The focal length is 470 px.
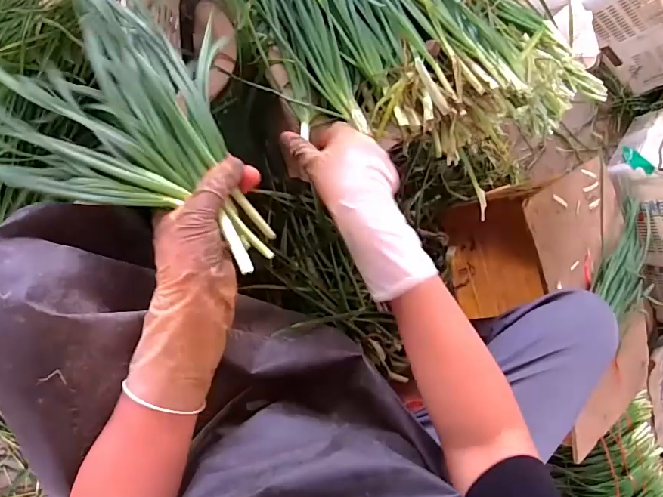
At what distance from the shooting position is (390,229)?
40.0 centimetres

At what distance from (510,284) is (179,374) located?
69.3cm

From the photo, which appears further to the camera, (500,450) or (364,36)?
(364,36)

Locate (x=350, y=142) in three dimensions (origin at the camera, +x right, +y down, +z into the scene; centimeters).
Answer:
(1.9, -9.8, 42.0)

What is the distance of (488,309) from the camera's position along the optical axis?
0.915 meters

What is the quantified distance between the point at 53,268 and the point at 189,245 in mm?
104

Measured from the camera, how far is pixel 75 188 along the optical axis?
32.5cm

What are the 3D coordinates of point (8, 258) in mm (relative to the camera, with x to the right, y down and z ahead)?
(-223, 0, 267)

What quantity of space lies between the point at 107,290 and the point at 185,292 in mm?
78

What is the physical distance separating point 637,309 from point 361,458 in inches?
29.73

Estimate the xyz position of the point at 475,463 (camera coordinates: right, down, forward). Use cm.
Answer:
(12.8, 17.3, 34.6)

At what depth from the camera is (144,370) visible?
0.999 ft

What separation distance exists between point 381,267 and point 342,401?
0.552 feet

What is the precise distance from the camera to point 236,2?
1.508 feet

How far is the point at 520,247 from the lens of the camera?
77.8cm

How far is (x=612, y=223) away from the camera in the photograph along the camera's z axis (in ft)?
2.516

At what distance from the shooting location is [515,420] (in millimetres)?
380

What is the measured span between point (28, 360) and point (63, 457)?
0.102 metres

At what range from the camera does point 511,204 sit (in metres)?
0.766
